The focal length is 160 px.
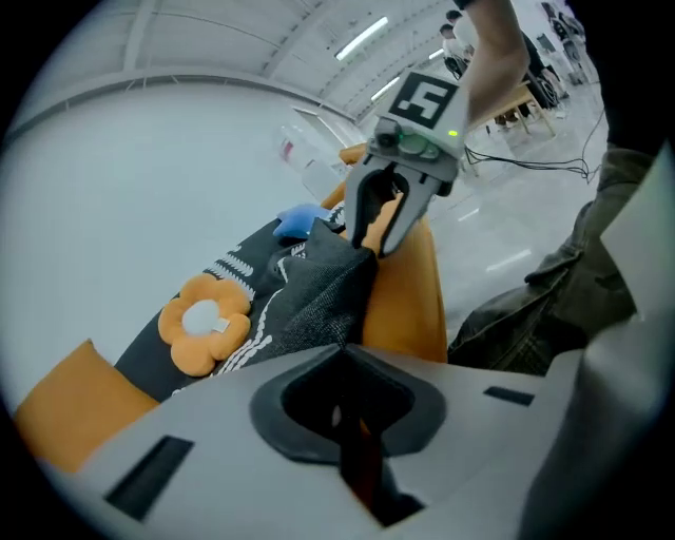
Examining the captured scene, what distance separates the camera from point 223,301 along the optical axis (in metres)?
0.434

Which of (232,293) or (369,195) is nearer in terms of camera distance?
(369,195)

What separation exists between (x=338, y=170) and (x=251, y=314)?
115.5 cm

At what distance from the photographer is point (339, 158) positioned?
122.2 cm

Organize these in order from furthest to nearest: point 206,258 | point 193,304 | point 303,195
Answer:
point 303,195 > point 206,258 > point 193,304

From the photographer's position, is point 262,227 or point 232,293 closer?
point 232,293

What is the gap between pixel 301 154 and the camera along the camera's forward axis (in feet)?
3.744

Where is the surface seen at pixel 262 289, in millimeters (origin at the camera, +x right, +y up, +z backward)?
(-295, -85, -571)

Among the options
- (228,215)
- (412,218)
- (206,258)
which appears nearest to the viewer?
(412,218)

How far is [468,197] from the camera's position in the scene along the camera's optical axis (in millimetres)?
833

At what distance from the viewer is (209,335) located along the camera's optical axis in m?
0.354

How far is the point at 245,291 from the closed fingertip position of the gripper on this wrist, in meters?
0.577

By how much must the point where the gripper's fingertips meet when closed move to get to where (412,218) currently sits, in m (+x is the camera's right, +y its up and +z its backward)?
(0.067, 0.103, -0.041)

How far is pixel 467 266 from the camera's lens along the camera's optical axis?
509mm

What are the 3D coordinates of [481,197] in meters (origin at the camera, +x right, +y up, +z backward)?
(0.872, 0.428, -0.736)

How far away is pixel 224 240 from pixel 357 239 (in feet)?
2.415

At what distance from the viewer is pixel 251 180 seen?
2.927 feet

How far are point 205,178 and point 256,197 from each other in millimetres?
329

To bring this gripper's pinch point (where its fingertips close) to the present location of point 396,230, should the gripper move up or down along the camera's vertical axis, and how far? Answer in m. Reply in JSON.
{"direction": "up", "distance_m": 0.092}

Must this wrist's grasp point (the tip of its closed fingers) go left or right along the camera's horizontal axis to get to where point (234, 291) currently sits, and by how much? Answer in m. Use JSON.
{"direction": "left", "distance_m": 0.355}

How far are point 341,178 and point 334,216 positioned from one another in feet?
2.490

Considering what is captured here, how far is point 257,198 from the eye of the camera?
0.876 metres

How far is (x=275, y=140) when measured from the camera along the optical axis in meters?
1.155

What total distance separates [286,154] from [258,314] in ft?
4.464

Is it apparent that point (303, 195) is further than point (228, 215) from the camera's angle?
Yes

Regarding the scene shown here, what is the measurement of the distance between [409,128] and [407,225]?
0.097 metres

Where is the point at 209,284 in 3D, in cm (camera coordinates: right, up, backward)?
(-43.4, -5.7, -44.5)
